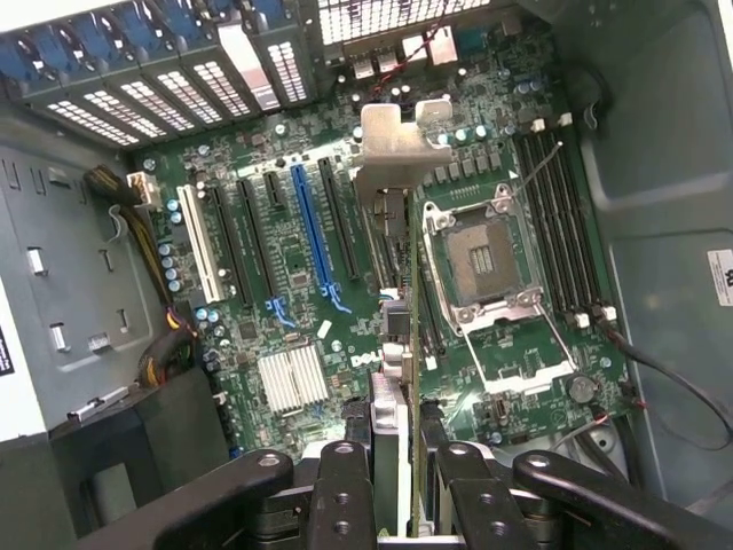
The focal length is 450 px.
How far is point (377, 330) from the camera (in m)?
0.337
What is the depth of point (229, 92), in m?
0.279
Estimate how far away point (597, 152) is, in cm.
32.2
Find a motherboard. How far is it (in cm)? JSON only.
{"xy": [283, 266], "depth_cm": 33.4}
